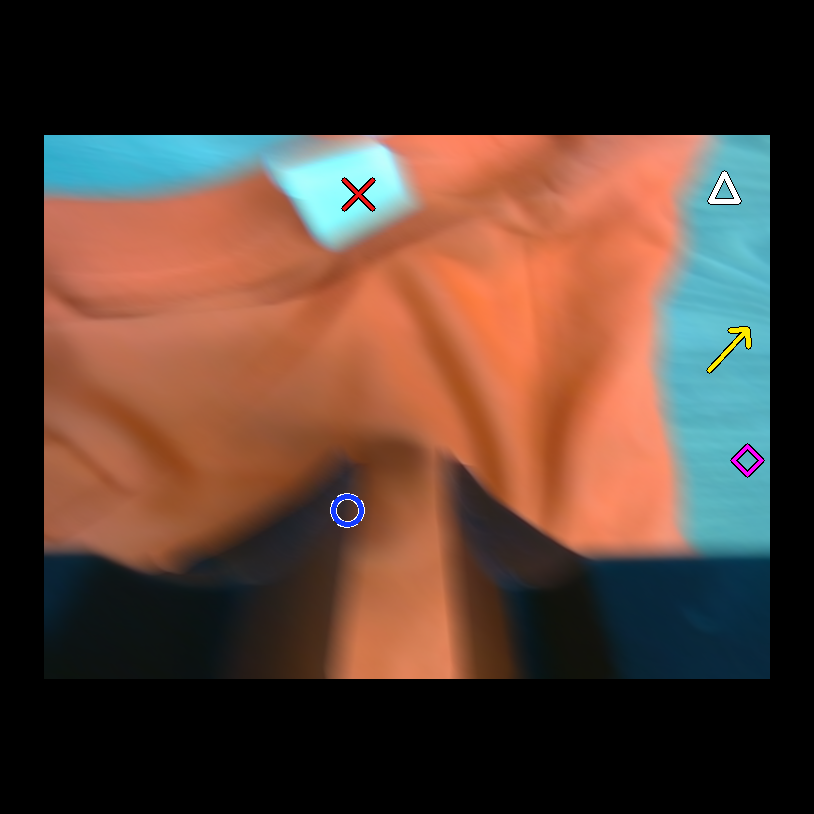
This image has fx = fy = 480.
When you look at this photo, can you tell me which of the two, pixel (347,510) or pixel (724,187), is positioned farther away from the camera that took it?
pixel (724,187)
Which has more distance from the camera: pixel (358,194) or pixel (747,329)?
pixel (747,329)
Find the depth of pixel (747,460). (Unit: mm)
226
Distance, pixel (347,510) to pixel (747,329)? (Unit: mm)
195
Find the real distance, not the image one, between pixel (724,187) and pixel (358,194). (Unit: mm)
155
